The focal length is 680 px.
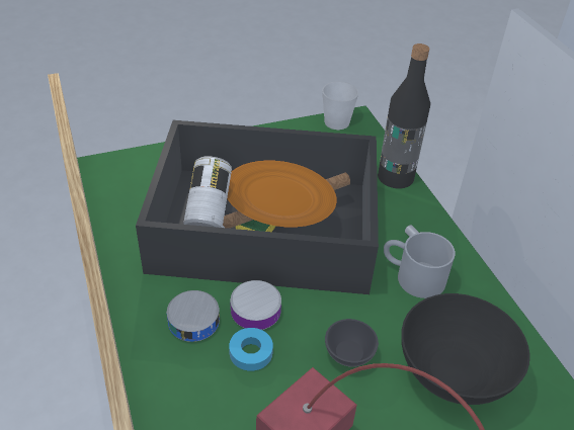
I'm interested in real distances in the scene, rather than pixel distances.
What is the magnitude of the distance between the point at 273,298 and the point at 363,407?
22.7 centimetres

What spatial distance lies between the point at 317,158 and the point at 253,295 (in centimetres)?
35.5

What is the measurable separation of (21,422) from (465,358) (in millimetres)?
1408

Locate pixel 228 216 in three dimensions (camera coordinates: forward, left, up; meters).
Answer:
(1.230, 0.107, -0.002)

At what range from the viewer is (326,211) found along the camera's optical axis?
1.205 m

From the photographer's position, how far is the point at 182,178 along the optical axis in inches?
54.56

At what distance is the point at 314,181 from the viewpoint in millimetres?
1281

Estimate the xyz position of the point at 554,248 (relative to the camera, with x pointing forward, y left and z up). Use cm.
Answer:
(161.4, -63.0, -7.9)

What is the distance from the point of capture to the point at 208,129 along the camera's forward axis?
52.21 inches

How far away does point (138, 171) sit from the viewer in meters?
1.401

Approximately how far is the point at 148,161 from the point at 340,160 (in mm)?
406

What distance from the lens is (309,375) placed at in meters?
0.988

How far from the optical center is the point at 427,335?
3.622 ft

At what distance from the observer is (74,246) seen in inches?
96.95

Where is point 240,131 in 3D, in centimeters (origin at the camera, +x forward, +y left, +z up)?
(132.3, 9.1, 16.4)

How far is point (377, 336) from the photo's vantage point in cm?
107.9
